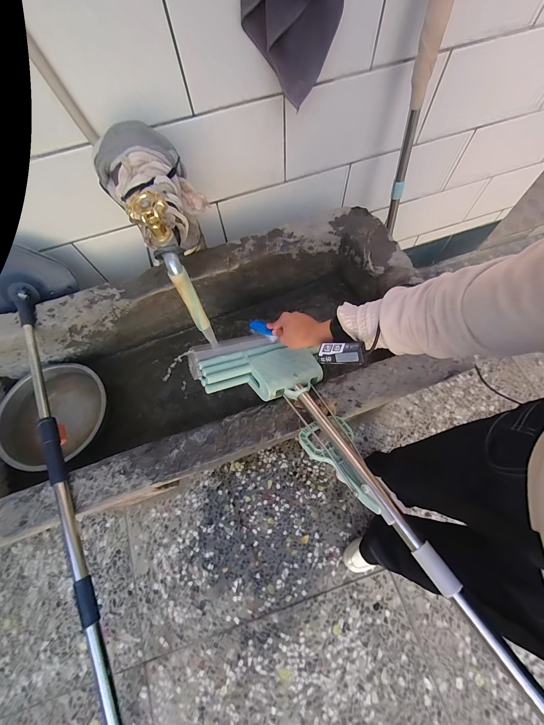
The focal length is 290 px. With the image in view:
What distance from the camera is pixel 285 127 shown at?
0.657 metres

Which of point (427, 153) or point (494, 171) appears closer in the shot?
point (427, 153)

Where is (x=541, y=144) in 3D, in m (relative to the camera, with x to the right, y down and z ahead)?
(0.918, -0.741, 0.983)

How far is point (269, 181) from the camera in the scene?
30.52 inches

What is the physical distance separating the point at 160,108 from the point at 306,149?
343mm

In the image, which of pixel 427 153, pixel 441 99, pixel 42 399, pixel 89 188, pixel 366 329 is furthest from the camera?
pixel 427 153

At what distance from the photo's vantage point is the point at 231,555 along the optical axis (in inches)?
42.11

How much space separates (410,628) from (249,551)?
0.588 m

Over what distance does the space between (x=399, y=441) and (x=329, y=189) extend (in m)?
0.970

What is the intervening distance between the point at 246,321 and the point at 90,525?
1.021m

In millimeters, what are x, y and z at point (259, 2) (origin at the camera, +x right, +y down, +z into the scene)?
(-19, -557, 446)

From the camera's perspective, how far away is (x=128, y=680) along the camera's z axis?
0.947 metres

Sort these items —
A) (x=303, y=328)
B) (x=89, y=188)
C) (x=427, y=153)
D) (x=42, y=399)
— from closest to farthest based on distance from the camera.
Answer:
(x=303, y=328) → (x=42, y=399) → (x=89, y=188) → (x=427, y=153)

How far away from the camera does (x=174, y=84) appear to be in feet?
1.767

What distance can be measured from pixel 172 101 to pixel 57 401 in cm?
71.9

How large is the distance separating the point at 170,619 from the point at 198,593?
0.117m

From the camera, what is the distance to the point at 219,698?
925 mm

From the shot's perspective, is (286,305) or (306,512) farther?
(306,512)

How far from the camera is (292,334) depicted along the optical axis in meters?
0.531

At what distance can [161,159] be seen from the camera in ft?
1.351

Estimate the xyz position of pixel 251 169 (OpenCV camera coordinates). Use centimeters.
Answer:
(-5.2, -49.1, 73.3)

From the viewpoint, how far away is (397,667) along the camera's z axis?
36.89 inches

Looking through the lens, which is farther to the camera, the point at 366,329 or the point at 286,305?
the point at 286,305
